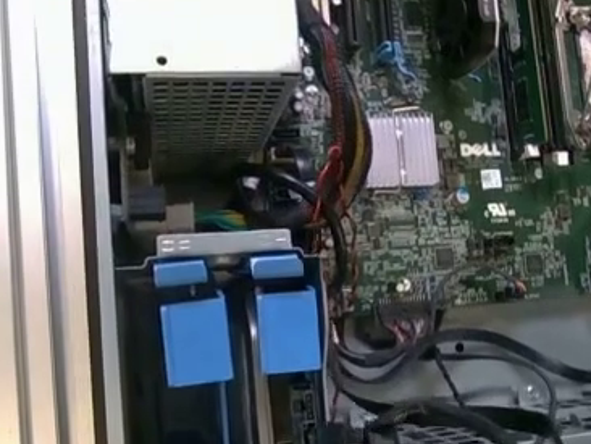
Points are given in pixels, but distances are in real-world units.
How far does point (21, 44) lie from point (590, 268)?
362mm

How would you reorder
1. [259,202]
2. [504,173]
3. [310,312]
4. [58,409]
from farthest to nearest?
[504,173]
[58,409]
[259,202]
[310,312]

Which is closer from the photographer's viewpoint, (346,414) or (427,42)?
(346,414)

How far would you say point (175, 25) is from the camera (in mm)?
207

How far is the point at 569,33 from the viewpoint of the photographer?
0.412 meters

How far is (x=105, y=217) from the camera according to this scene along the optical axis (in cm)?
19.1

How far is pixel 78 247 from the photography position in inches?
13.82

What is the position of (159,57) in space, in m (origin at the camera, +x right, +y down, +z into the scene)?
(-0.043, -0.052, 0.204)

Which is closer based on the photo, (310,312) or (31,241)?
(310,312)

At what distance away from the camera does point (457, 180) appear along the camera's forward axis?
37.6cm

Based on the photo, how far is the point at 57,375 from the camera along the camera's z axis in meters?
0.337

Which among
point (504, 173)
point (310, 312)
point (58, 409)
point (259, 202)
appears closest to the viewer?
point (310, 312)

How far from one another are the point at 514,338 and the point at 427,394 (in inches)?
2.66

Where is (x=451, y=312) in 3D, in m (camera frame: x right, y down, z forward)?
(0.092, 0.053, 0.374)

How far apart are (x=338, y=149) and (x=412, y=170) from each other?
8.4 centimetres

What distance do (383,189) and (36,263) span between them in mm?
196

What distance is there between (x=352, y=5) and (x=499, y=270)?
7.01 inches

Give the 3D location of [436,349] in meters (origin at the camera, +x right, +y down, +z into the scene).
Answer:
(0.080, 0.072, 0.357)

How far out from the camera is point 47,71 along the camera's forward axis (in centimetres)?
36.5

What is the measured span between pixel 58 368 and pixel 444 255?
22.3 cm

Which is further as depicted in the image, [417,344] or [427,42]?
[427,42]

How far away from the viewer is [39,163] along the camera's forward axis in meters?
0.355

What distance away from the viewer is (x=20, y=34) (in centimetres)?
36.5
